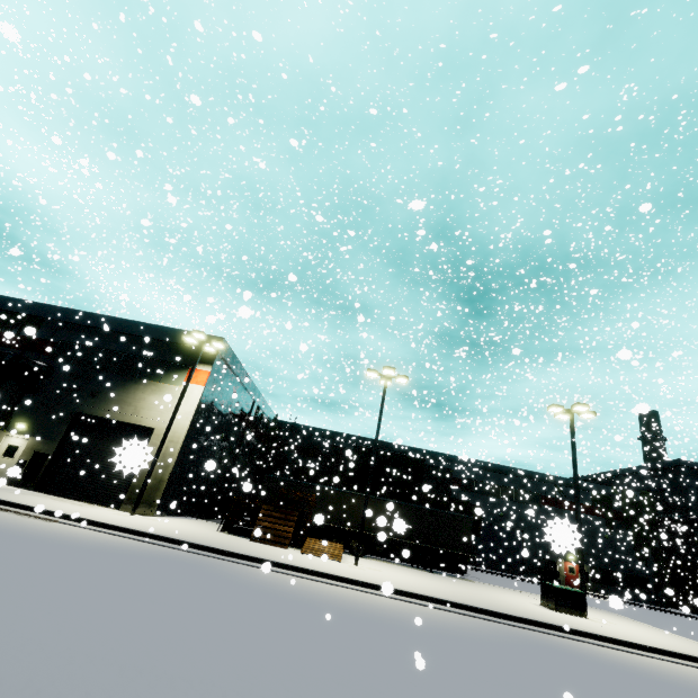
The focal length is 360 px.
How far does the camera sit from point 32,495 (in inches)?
674

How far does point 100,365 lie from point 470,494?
37.7 meters

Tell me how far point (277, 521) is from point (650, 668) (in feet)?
48.8

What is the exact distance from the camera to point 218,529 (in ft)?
65.3

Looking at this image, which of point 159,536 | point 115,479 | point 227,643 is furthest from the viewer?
point 115,479

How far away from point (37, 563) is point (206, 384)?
1519 centimetres

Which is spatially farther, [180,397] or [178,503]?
[178,503]

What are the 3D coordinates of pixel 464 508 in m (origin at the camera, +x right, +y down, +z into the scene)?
(9.72, 13.46, 30.25)

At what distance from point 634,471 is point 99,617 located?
203 feet

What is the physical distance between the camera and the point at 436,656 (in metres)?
7.35

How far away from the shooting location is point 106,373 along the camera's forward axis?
22989 mm

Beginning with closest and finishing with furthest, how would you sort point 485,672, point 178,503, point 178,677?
1. point 178,677
2. point 485,672
3. point 178,503

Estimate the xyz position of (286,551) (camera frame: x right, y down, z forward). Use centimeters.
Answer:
(-291, 948, 1692)

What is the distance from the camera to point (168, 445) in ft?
68.8

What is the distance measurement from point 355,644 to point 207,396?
63.4 ft

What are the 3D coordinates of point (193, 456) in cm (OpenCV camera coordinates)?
(-931, 647, 2170)

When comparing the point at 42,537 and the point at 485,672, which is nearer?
the point at 485,672

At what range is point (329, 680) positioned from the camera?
529 centimetres

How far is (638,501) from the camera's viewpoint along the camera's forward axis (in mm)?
40433

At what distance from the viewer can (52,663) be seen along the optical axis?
4.22m

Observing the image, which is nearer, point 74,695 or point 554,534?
point 554,534

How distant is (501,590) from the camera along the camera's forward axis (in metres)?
20.1

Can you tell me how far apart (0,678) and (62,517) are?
12649 millimetres
